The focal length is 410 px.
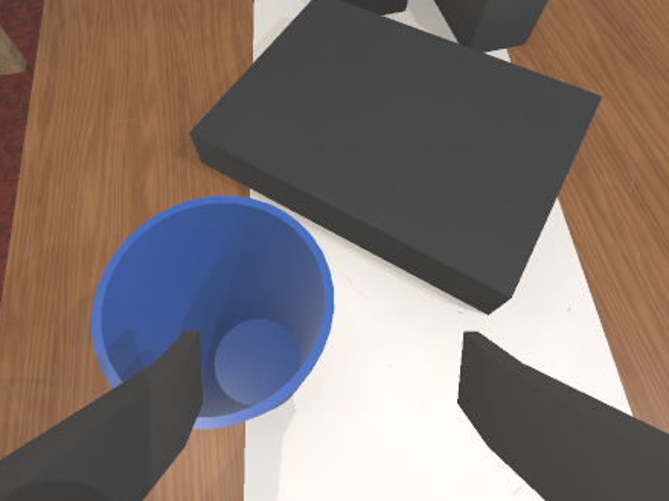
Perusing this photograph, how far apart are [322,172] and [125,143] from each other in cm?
15.5

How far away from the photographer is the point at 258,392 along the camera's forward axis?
8.45 inches

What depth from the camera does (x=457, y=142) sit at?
256 millimetres

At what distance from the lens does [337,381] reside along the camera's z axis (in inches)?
8.79

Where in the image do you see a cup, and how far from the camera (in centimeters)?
(221, 294), 19.5 centimeters

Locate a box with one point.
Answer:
[403,145]

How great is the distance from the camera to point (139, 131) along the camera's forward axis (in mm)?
293

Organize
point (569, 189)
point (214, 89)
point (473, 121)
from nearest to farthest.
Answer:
point (473, 121) < point (569, 189) < point (214, 89)

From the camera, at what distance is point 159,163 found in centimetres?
28.1

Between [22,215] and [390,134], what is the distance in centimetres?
25.0

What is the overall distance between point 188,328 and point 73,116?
0.722 feet

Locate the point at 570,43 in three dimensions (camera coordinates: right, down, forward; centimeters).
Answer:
(18.5, -16.4, 34.5)

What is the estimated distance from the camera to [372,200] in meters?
0.236

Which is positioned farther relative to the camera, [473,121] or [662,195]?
[662,195]

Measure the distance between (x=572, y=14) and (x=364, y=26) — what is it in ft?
0.613

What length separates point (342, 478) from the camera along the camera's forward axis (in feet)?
0.666

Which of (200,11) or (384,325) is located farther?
(200,11)

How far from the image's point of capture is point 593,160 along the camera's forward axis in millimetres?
295

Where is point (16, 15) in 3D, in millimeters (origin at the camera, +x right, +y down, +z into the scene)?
(-1181, -869, 1431)
